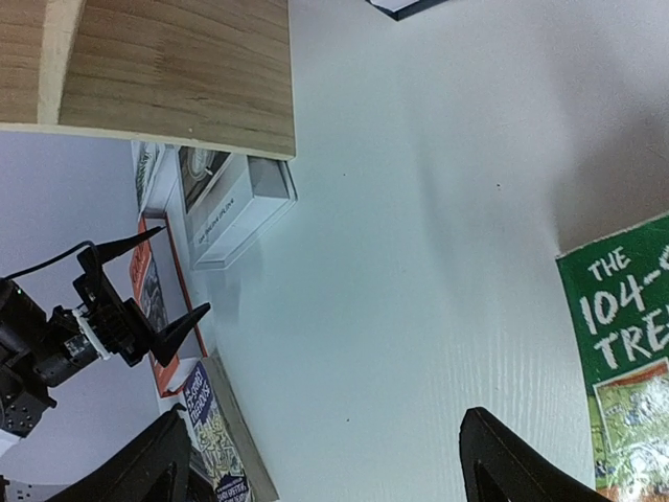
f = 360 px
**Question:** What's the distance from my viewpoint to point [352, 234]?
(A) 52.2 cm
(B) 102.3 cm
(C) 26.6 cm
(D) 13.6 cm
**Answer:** (C)

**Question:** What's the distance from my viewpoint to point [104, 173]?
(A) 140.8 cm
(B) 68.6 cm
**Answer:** (B)

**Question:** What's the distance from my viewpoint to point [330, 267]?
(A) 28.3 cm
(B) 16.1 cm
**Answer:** (A)

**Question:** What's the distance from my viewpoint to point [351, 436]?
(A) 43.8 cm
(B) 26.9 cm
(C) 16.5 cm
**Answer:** (B)

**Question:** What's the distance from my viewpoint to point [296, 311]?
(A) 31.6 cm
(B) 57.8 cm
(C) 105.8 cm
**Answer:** (A)

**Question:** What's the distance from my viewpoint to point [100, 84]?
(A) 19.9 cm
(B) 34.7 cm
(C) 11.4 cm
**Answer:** (A)

